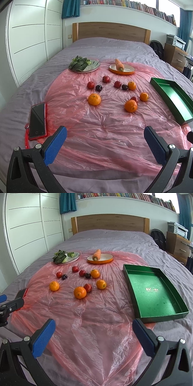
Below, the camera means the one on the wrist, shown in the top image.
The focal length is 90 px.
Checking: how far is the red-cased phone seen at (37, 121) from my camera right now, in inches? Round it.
approx. 11 in
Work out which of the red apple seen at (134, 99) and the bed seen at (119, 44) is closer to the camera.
the red apple
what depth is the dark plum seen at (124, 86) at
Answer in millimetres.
approx. 390 mm
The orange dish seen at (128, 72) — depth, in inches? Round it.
approx. 20 in
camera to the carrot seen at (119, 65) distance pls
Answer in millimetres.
approx. 520 mm
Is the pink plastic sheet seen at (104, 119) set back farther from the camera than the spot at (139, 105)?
no
